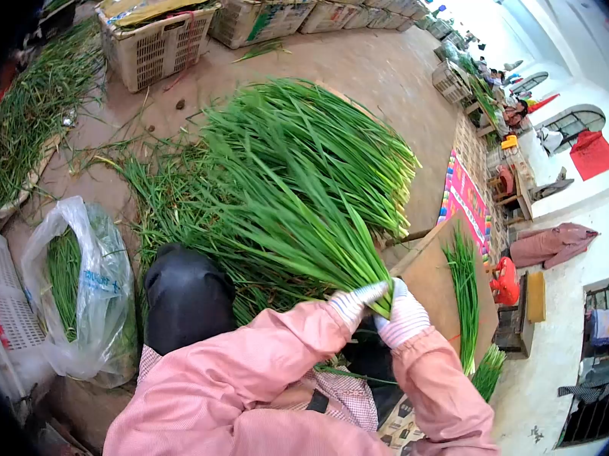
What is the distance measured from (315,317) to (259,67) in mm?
1212

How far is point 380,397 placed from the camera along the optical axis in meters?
0.39

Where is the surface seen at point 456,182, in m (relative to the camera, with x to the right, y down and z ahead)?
(1.213, -0.376, 1.575)

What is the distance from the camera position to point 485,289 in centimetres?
70.1

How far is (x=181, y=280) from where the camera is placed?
27.1 cm

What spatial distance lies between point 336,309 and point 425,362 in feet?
0.54

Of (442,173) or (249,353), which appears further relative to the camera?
(442,173)

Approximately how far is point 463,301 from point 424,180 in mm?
984

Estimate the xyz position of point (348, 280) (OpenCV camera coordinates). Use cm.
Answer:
(6.7, 8.0, 34.4)

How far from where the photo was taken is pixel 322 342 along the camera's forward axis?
0.29 m

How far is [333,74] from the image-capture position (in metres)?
1.24

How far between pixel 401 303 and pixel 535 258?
95.57 inches

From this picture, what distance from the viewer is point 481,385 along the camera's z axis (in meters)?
1.03

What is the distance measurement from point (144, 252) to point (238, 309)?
1.248ft

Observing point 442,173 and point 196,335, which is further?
point 442,173

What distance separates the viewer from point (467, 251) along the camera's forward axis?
67.4 centimetres

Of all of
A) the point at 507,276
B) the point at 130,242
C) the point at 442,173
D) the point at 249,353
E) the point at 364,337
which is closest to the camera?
the point at 249,353

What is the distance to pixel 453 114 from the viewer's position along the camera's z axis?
7.066ft

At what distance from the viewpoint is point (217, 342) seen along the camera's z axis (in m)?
0.26

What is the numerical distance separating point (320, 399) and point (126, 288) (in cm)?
56.5

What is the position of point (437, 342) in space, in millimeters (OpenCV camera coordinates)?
(198, 174, 280)

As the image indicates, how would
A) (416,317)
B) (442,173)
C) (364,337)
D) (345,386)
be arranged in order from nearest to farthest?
(416,317) → (345,386) → (364,337) → (442,173)

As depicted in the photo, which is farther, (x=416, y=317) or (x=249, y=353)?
(x=416, y=317)
